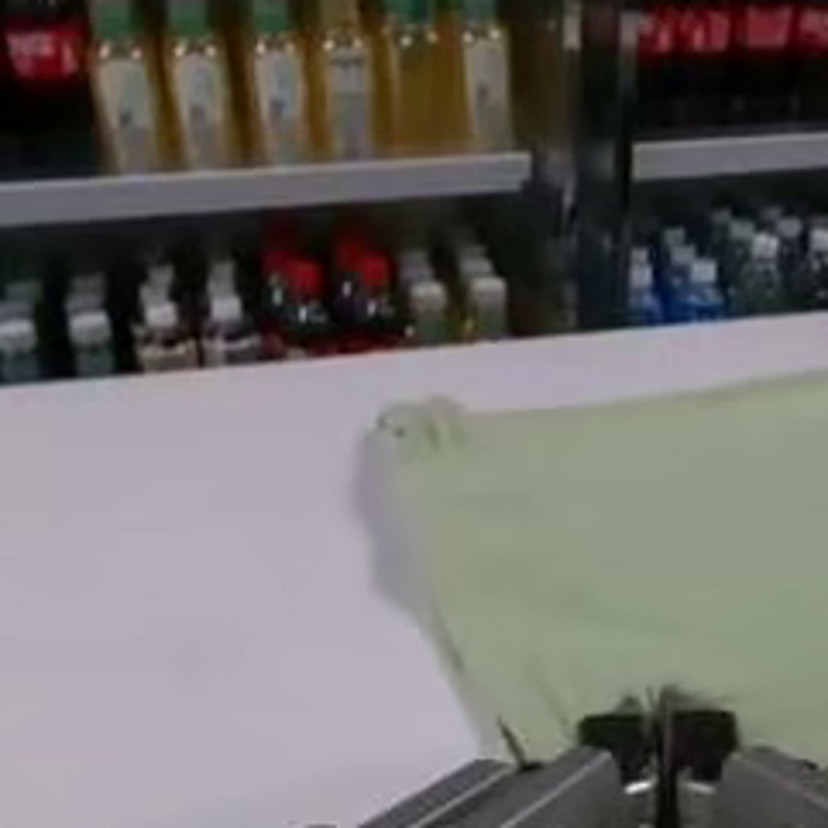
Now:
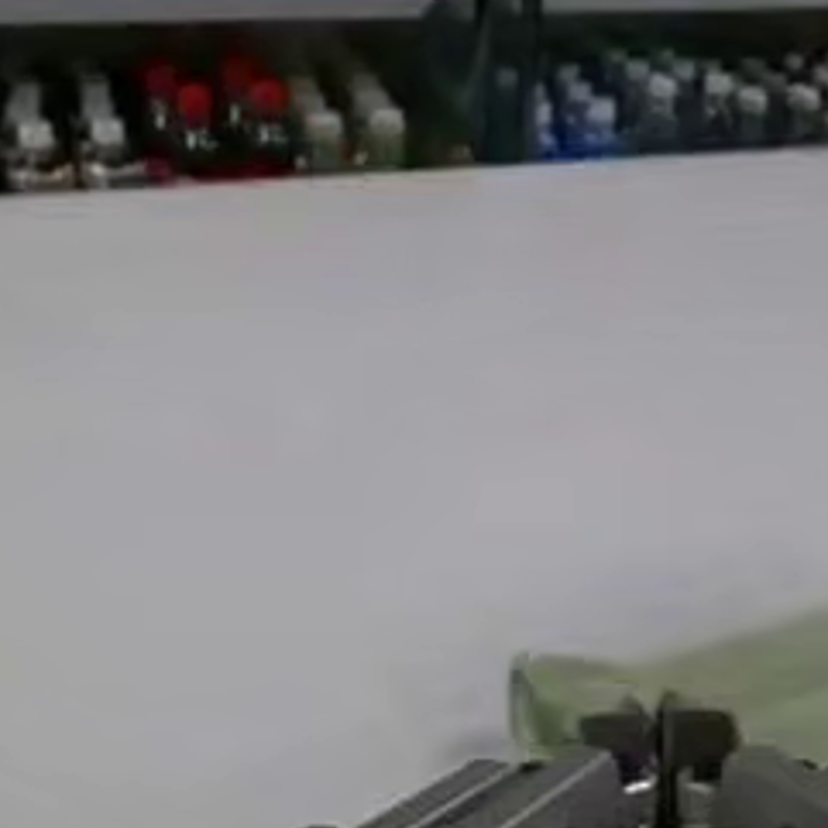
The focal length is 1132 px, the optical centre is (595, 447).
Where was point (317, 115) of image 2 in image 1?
[423, 285]
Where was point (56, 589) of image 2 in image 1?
out of view
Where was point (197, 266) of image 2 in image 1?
[174, 449]
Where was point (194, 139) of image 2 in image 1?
[305, 312]
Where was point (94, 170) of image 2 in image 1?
[213, 344]
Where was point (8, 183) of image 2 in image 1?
[136, 359]
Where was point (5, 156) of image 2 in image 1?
[135, 334]
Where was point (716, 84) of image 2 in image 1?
[821, 240]
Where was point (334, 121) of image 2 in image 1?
[439, 291]
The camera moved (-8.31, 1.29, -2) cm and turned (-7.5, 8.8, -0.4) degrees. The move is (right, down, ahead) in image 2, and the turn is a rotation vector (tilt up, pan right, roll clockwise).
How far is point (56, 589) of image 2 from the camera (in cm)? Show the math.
Match in image 1: out of view, so can't triangulate
Depth by eye ≈ 29.3 cm
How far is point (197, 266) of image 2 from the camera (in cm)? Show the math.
Match in image 1: (174, 449)
Lens distortion: small
Corrected for the turn = (174, 449) rotated by (7.5, -8.8, 0.4) degrees = (-42, 290)
Parallax in x = -42 − 197 = -239 px
Pixels from centre = -42 − 595 = -637 px
Depth = (focal length × move right − pixels from centre × move ahead) ÷ parallax = (1132 × (-8.31) − (-637) × (-2)) ÷ (-239) = (-9406.92 − 1274) ÷ (-239) = -10680.92 ÷ (-239) = 44.7 cm
